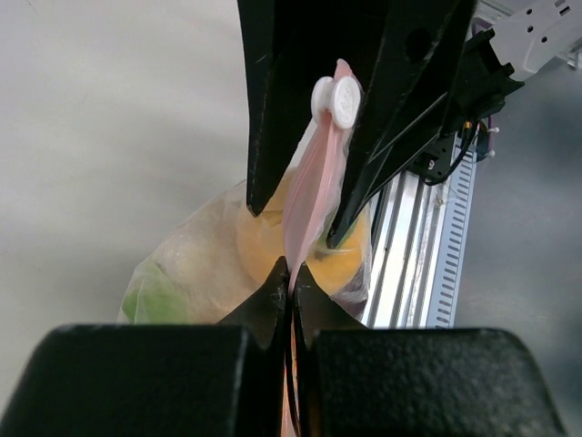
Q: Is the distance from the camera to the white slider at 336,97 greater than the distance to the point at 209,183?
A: No
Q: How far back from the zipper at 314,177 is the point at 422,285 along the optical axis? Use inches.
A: Around 13.6 in
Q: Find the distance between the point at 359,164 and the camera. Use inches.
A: Around 5.3 in
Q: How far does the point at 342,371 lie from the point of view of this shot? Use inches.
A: Around 1.3 in
